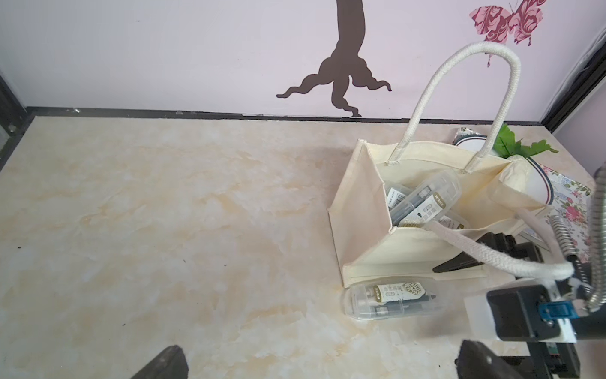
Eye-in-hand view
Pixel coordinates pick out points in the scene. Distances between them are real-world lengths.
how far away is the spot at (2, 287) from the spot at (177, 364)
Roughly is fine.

around 39 cm

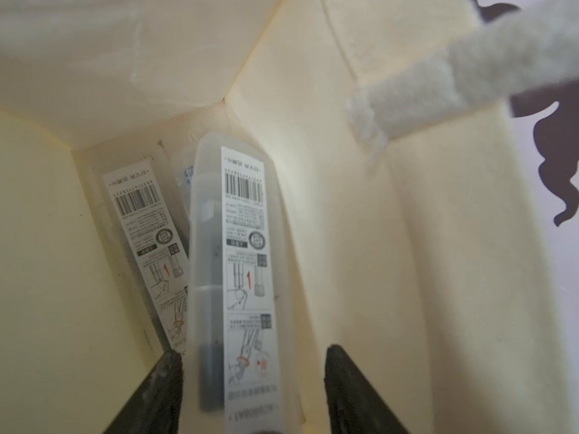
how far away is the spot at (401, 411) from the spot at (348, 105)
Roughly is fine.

around 10 cm

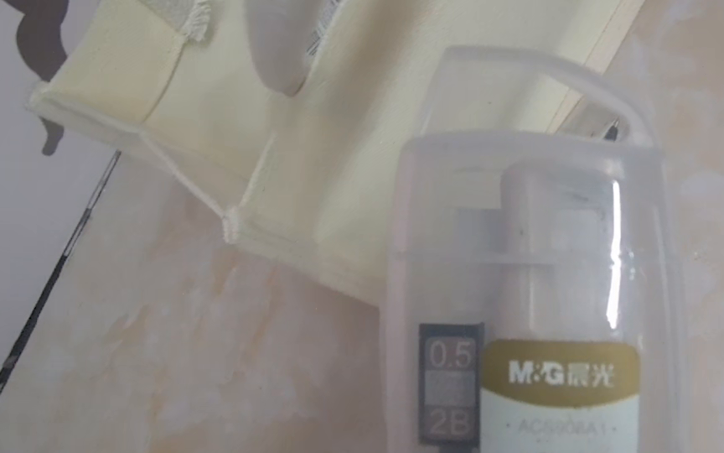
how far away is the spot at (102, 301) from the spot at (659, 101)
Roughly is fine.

around 41 cm

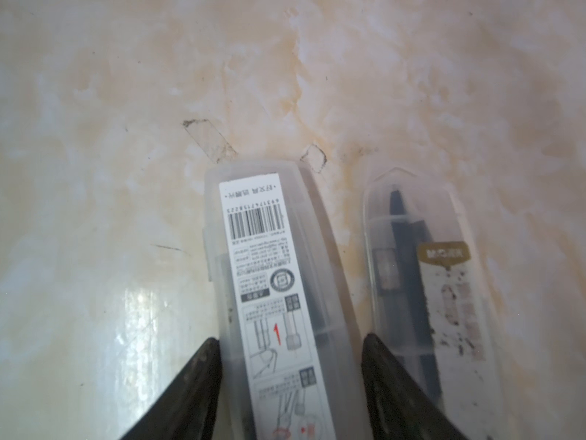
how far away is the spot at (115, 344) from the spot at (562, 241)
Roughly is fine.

around 20 cm

